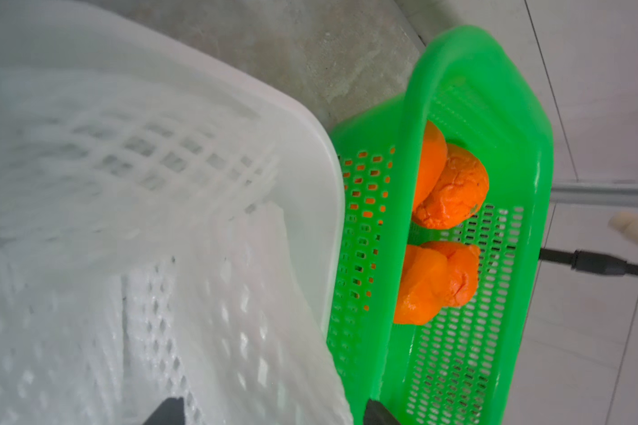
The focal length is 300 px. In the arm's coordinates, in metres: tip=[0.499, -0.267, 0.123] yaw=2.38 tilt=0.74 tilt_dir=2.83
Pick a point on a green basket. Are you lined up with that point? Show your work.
Green basket: pixel (435, 371)
Where the gripper would land if lowered straight down: (166, 307)
Offset right in the image ≈ 0.280 m
Offset up in the image ≈ -0.132 m
Image right, in the arm's axes = (cos(yaw), sin(yaw)) = (cos(2.38), sin(2.38)) = (-0.724, 0.690)
Image up, in the arm's axes = (-sin(yaw), cos(yaw)) = (-0.690, -0.724)
Move = offset right * image right + offset up * image up = 0.280 * (-0.724, 0.690) + (-0.132) * (-0.690, -0.724) = (-0.112, 0.289) m
Target = tip + move = (0.499, -0.267) + (-0.112, 0.289) = (0.387, 0.022) m
Distance to move = sqrt((-0.112)^2 + 0.289^2) = 0.310 m
Lined up (within 0.02 m)? 0.310 >= 0.02, so no
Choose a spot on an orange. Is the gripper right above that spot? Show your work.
Orange: pixel (453, 202)
Where the gripper would land if lowered straight down: (166, 307)
Offset right in the image ≈ 0.209 m
Offset up in the image ≈ 0.049 m
Image right, in the arm's axes = (cos(yaw), sin(yaw)) = (cos(2.38), sin(2.38)) = (-0.724, 0.690)
Image up, in the arm's axes = (-sin(yaw), cos(yaw)) = (-0.690, -0.724)
Move = offset right * image right + offset up * image up = 0.209 * (-0.724, 0.690) + 0.049 * (-0.690, -0.724) = (-0.185, 0.109) m
Target = tip + move = (0.499, -0.267) + (-0.185, 0.109) = (0.314, -0.158) m
Distance to move = sqrt((-0.185)^2 + 0.109^2) = 0.215 m
Lined up (within 0.02 m)? 0.215 >= 0.02, so no
